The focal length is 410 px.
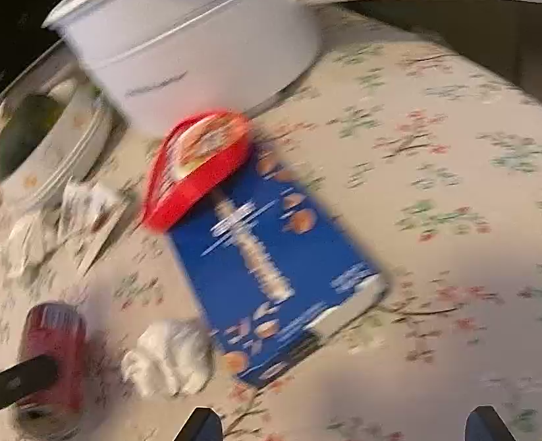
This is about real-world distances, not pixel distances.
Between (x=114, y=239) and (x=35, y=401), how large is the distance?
6.39 inches

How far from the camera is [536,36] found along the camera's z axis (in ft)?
1.12

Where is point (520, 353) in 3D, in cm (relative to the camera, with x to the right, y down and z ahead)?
(12.1, 6.2, 16.3)

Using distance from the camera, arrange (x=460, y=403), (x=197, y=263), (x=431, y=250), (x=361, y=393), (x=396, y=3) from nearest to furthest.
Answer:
(x=460, y=403) < (x=361, y=393) < (x=431, y=250) < (x=197, y=263) < (x=396, y=3)

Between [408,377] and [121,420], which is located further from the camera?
[121,420]

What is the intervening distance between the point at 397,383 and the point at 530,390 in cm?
6.8

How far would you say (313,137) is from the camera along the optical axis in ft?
1.04

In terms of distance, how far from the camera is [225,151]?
0.27 meters

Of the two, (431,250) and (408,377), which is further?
(431,250)

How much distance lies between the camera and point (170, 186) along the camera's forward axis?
0.903ft

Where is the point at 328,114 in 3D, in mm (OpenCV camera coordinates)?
(45, -89, 329)

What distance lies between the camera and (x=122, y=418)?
0.23 metres

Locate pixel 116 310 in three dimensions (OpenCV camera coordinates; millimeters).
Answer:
(-120, 63, 292)

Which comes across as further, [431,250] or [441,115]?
[441,115]

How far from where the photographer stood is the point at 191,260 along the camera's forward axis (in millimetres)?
253

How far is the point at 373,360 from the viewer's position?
7.61 inches

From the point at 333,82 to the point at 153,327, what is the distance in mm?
261

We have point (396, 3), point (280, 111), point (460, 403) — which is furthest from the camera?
point (396, 3)

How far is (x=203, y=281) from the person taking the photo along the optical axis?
0.24 meters

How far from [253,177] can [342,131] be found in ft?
0.28

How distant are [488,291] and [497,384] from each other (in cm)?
5.1

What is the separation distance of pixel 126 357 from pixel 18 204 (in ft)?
0.98

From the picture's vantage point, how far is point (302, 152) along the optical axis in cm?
31.0
